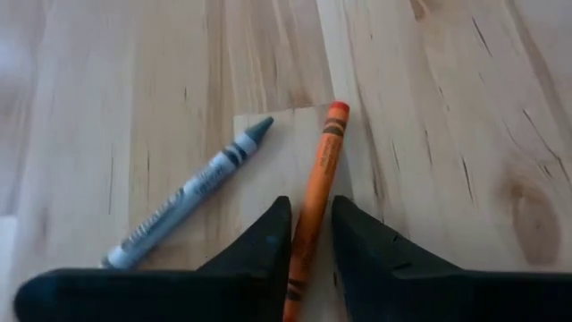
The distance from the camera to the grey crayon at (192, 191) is 0.090 m.
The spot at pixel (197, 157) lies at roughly 0.095 m from the camera.
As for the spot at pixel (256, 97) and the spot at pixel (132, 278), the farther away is the spot at pixel (256, 97).
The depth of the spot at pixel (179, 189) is 0.093 m.
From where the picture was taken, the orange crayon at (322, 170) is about 0.085 m away.
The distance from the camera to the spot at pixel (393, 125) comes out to 0.098 m.
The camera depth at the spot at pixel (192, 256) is 0.087 m.
